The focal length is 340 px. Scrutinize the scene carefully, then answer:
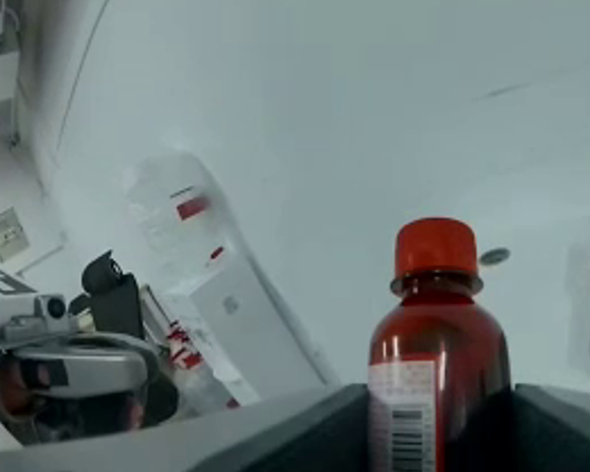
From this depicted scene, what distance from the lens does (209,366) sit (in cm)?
129.0

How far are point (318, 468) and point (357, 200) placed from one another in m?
0.764

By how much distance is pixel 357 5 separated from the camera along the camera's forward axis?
61.2 centimetres

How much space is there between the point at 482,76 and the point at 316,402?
0.610 metres

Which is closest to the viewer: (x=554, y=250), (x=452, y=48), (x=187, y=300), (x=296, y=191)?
(x=554, y=250)

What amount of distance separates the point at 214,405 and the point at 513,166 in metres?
1.397

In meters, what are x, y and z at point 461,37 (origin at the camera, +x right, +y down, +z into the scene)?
(0.267, -0.359, 0.499)

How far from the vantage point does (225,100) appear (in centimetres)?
99.6

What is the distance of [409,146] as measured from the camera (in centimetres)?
66.4

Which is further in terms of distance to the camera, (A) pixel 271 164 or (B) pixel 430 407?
(A) pixel 271 164

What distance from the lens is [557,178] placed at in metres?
0.478

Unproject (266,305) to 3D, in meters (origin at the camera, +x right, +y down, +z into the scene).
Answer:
(-0.103, 0.239, 1.248)

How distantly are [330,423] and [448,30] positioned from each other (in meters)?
0.644

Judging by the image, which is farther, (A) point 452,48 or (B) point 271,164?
(B) point 271,164

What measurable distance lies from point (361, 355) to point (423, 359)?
3.576ft

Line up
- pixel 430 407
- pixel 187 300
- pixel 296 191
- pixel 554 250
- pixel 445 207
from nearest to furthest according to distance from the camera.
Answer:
1. pixel 430 407
2. pixel 554 250
3. pixel 445 207
4. pixel 296 191
5. pixel 187 300

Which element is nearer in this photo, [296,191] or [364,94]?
[364,94]

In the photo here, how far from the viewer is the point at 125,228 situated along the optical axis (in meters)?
2.034

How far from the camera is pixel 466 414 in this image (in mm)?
85

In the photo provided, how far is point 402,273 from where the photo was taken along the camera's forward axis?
0.361ft

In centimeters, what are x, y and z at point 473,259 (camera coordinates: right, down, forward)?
(5.7, 0.9, 10.1)

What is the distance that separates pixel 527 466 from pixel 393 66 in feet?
2.246

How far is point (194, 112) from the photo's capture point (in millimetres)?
1126
